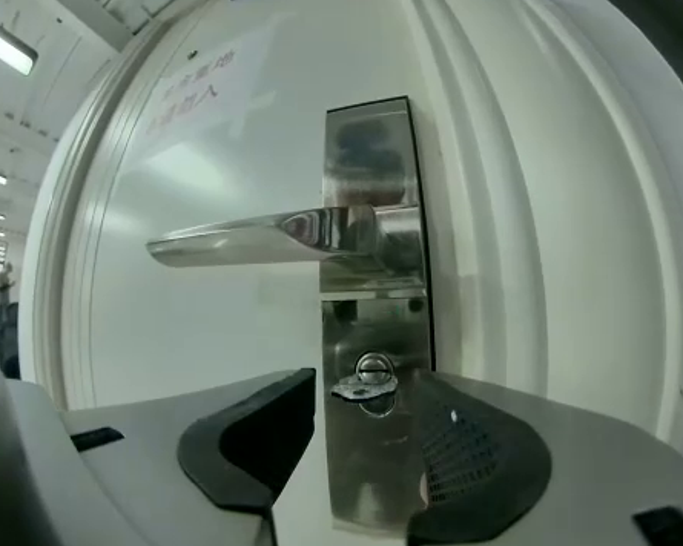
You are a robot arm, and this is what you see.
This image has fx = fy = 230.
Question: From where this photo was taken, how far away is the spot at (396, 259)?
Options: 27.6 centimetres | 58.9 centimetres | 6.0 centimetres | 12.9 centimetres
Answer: 12.9 centimetres

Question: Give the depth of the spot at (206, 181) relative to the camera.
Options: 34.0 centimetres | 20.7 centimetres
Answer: 20.7 centimetres

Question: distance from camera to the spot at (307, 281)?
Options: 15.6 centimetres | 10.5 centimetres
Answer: 15.6 centimetres

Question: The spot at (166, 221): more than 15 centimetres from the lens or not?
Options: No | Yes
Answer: Yes

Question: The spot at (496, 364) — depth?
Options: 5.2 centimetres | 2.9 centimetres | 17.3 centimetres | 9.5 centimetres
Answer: 9.5 centimetres

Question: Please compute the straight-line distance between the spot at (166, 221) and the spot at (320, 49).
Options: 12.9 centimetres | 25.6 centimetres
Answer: 25.6 centimetres

